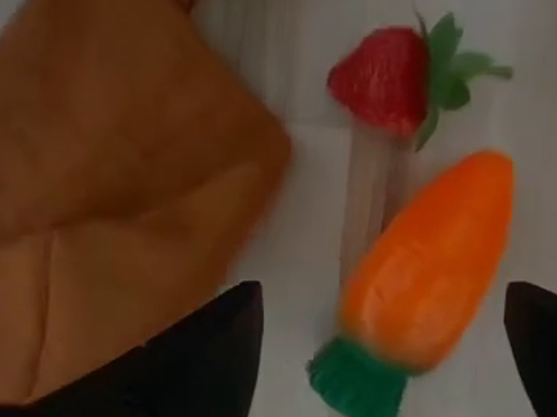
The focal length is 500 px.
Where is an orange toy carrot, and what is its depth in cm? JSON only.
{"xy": [422, 278], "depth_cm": 14.0}
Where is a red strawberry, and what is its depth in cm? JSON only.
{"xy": [377, 79], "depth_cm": 14.4}
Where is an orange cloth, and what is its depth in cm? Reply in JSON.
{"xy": [50, 239], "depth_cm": 15.1}
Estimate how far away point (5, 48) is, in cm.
16.6
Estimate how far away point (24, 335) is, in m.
0.155
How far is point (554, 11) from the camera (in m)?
0.161
